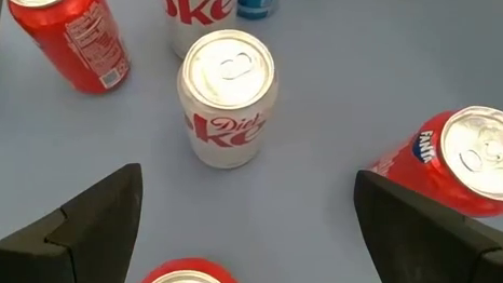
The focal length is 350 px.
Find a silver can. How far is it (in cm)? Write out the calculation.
Location: (227, 75)
Opposite edges: (184, 109), (276, 87)
Span in pixels = sqrt((276 - 184)**2 + (109 - 87)**2) = 95 px
True span ~ 5.9 cm
Depth = focal length * true span / span in pixels = 350 * 5.9 / 95 = 21.7 cm
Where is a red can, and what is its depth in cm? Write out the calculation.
Location: (56, 0)
Opposite edges: (32, 37), (104, 1)
Span in pixels = sqrt((104 - 32)**2 + (37 - 1)**2) = 80 px
True span ~ 5.8 cm
Depth = focal length * true span / span in pixels = 350 * 5.8 / 80 = 25.4 cm
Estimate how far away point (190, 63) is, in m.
0.214
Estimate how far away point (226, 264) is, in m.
0.282
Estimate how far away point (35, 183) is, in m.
0.309
